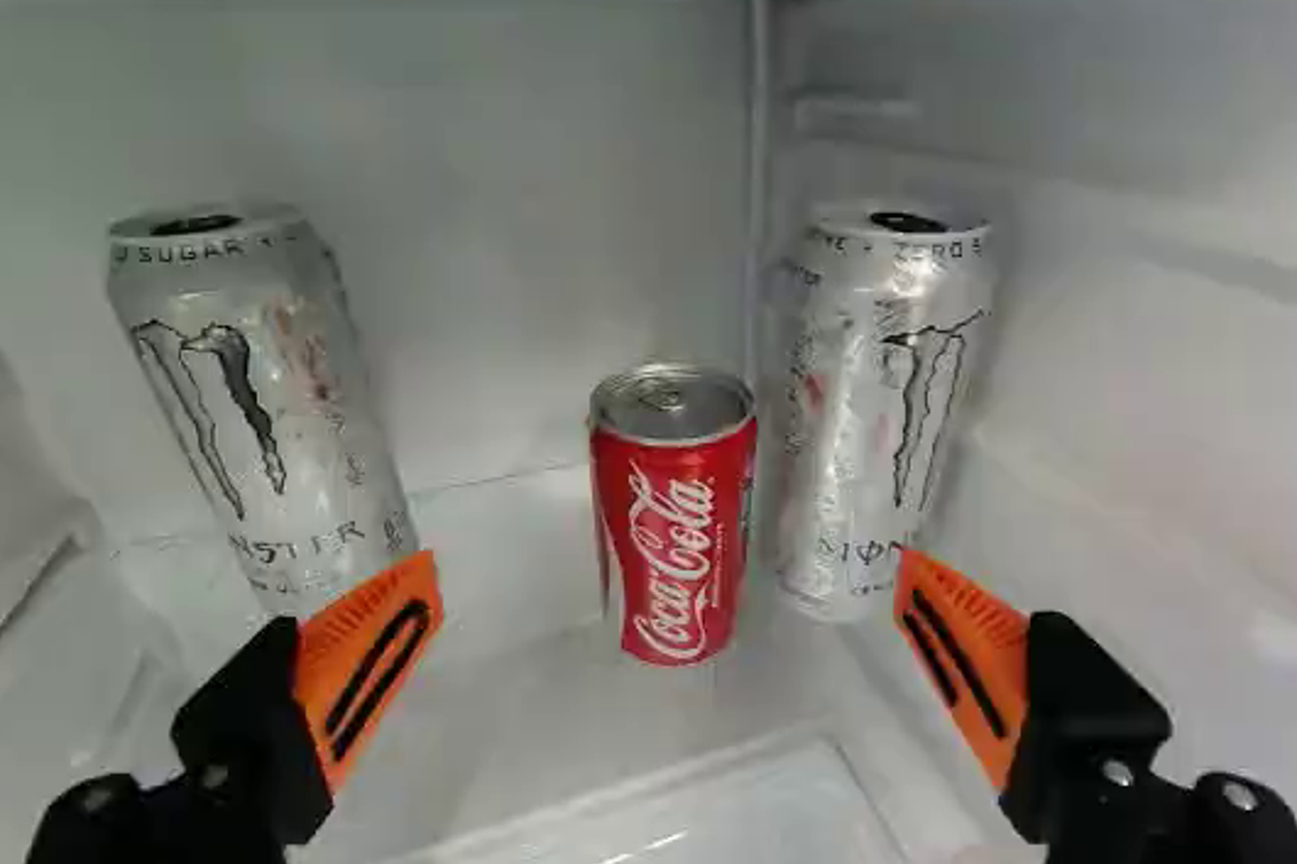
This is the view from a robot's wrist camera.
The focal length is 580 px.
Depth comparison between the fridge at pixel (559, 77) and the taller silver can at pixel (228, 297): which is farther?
The fridge.
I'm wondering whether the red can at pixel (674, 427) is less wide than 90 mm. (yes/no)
Yes.
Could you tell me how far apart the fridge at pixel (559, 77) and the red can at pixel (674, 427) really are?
190 mm.
